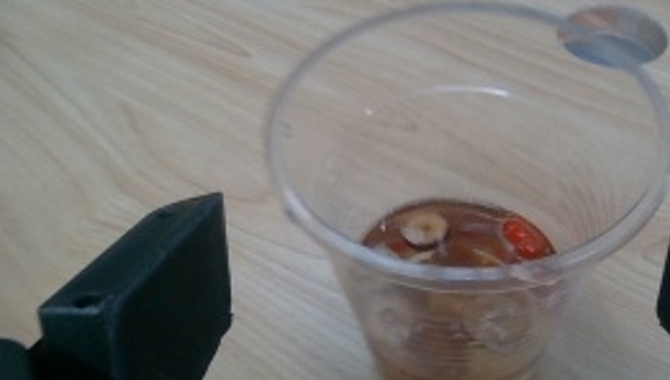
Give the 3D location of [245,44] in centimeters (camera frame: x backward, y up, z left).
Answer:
(-28.6, 7.2, 4.4)

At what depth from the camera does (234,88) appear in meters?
0.27

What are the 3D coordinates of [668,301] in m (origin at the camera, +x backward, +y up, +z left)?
(-0.092, -0.020, -0.058)

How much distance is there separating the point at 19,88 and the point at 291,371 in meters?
0.21

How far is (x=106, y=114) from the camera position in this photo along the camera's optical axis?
0.871ft

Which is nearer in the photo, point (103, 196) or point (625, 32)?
point (103, 196)

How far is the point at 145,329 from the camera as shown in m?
0.07

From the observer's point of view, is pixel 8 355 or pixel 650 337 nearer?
pixel 8 355

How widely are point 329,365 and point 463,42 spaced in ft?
0.33

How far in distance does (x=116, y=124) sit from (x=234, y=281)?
0.353 ft

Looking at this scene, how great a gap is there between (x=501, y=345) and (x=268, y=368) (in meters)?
0.08

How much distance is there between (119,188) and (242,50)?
95mm

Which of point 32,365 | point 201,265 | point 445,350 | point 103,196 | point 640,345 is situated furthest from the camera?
point 103,196

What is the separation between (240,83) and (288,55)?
0.03 m

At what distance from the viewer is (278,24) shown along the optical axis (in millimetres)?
295

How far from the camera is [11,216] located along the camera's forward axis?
0.757ft

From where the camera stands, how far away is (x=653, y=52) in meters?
0.24

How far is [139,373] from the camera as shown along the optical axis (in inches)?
2.78

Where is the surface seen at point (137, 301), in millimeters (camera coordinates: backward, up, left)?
(-70, -14, 24)

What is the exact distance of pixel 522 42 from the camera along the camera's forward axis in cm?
13.0

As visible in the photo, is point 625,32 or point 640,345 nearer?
point 640,345

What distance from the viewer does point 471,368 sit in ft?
0.41

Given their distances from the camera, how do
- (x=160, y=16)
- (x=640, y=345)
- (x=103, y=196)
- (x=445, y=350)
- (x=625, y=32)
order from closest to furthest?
(x=445, y=350) → (x=640, y=345) → (x=103, y=196) → (x=625, y=32) → (x=160, y=16)
